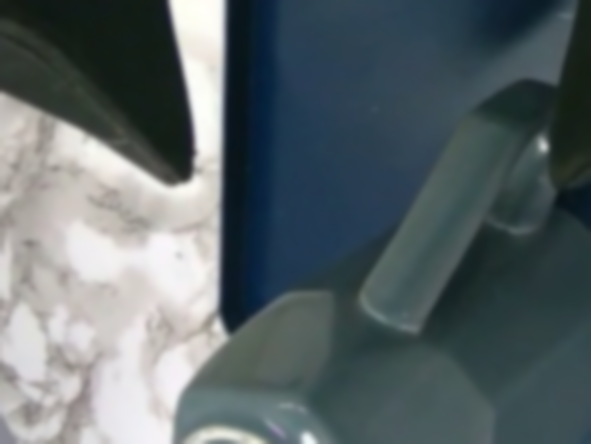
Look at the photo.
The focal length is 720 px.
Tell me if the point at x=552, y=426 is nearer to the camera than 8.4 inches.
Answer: Yes
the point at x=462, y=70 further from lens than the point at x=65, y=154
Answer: No
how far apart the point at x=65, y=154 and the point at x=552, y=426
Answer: Approximately 10.3 inches
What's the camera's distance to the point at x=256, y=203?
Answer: Approximately 10.6 inches
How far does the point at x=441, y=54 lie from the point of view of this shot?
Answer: Approximately 8.2 inches
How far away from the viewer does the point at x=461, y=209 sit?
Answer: Approximately 5.2 inches
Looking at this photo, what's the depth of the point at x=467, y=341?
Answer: Approximately 5.3 inches
